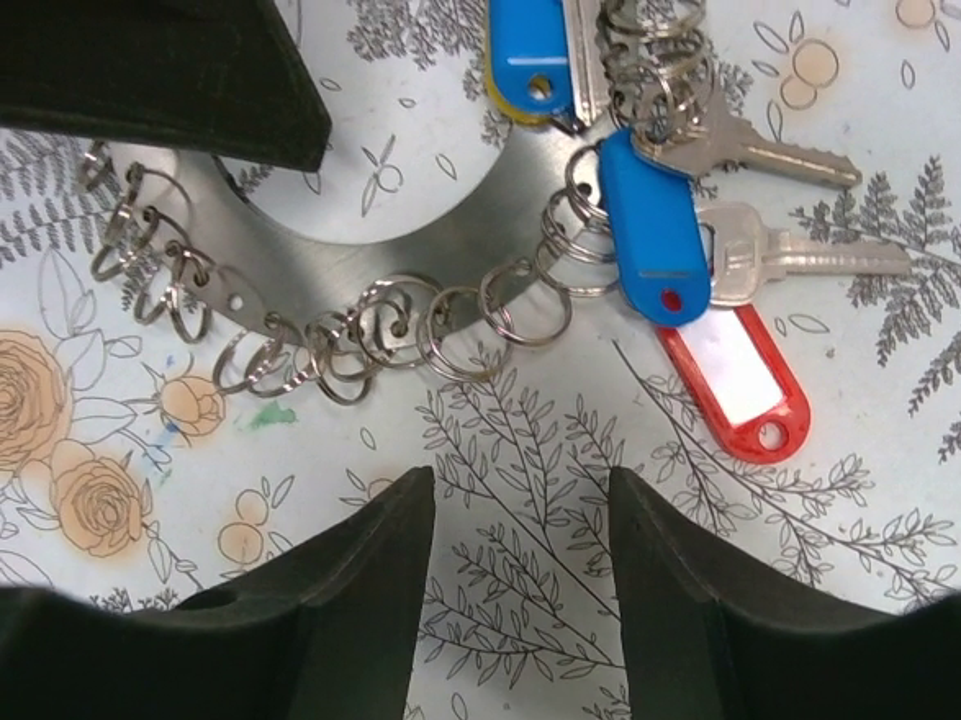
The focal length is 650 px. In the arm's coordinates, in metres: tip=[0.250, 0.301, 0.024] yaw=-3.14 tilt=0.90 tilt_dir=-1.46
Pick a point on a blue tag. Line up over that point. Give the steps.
Blue tag: pixel (529, 64)
Spot straight below the gripper: (524, 478)
Error right in the image ≈ 0.003 m
Error up in the image ≈ 0.095 m
Image right, in the arm's axes = (cos(yaw), sin(yaw)) = (cos(-3.14), sin(-3.14)) = (-1.000, -0.002)
Image up, in the arm's axes = (-sin(yaw), cos(yaw)) = (0.002, -1.000)
Move = error right * image right + error up * image up = 0.003 * (-1.000, -0.002) + 0.095 * (0.002, -1.000) = (-0.003, -0.095) m
Goal = tip + move = (0.250, 0.301) + (-0.003, -0.095) = (0.247, 0.206) m
Length of the move = sqrt((-0.003)^2 + (-0.095)^2) = 0.095 m
Lined up before the move (within 0.02 m)? 0.095 >= 0.02, so no
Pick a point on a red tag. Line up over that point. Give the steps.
Red tag: pixel (726, 355)
Spot straight below the gripper: (524, 478)
Error right in the image ≈ 0.048 m
Error up in the image ≈ 0.030 m
Image right, in the arm's axes = (cos(yaw), sin(yaw)) = (cos(-3.14), sin(-3.14)) = (-1.000, -0.002)
Image up, in the arm's axes = (-sin(yaw), cos(yaw)) = (0.002, -1.000)
Move = error right * image right + error up * image up = 0.048 * (-1.000, -0.002) + 0.030 * (0.002, -1.000) = (-0.048, -0.030) m
Goal = tip + move = (0.250, 0.301) + (-0.048, -0.030) = (0.202, 0.271) m
Length of the move = sqrt((-0.048)^2 + (-0.030)^2) = 0.057 m
Lined up before the move (within 0.02 m)? 0.057 >= 0.02, so no
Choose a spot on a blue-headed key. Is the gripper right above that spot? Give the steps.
Blue-headed key: pixel (663, 265)
Spot straight below the gripper: (524, 478)
Error right in the image ≈ 0.032 m
Error up in the image ≈ 0.049 m
Image right, in the arm's axes = (cos(yaw), sin(yaw)) = (cos(-3.14), sin(-3.14)) = (-1.000, -0.002)
Image up, in the arm's axes = (-sin(yaw), cos(yaw)) = (0.002, -1.000)
Move = error right * image right + error up * image up = 0.032 * (-1.000, -0.002) + 0.049 * (0.002, -1.000) = (-0.032, -0.049) m
Goal = tip + move = (0.250, 0.301) + (-0.032, -0.049) = (0.218, 0.252) m
Length of the move = sqrt((-0.032)^2 + (-0.049)^2) = 0.059 m
Lined up (within 0.02 m)? 0.059 >= 0.02, so no
